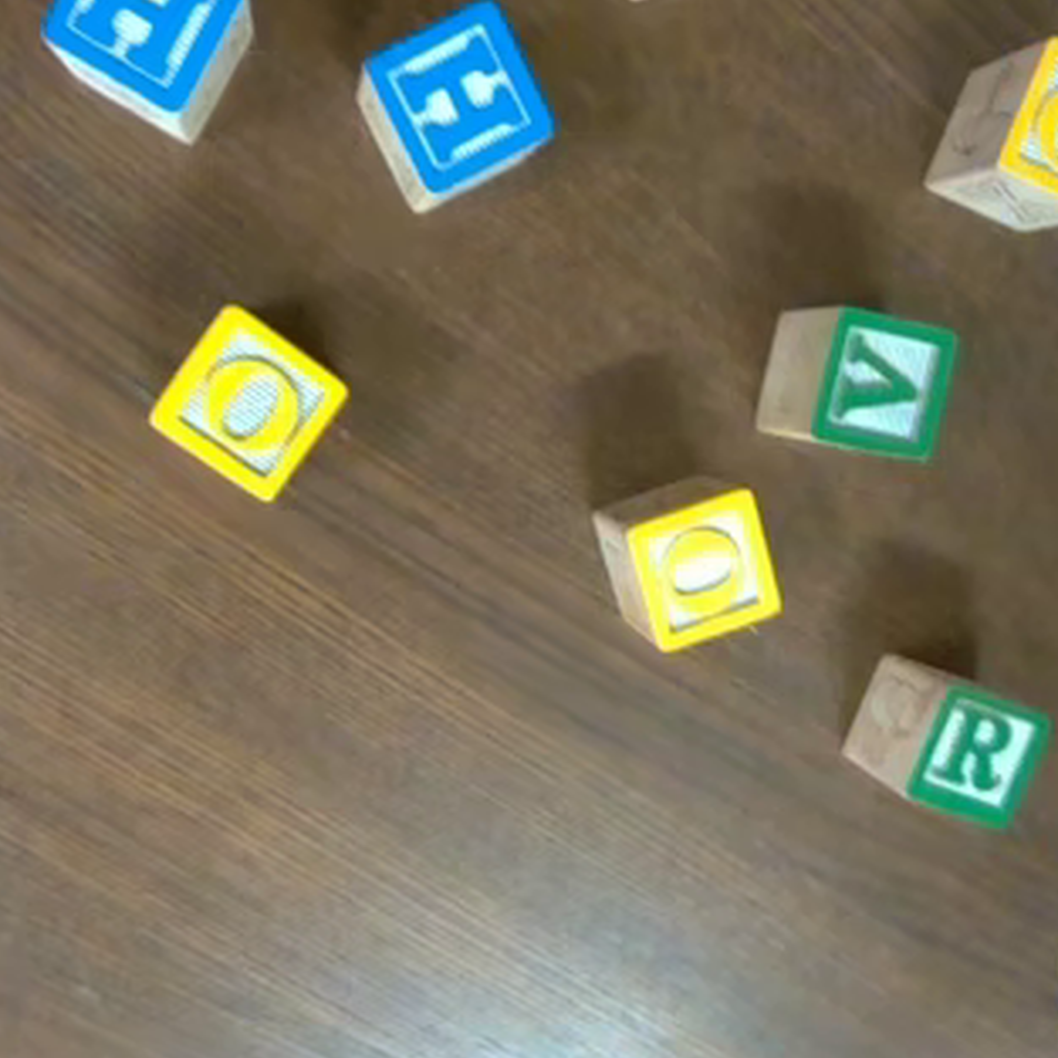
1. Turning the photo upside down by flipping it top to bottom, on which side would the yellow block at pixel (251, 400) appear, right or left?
left
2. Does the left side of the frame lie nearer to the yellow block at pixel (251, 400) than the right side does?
yes
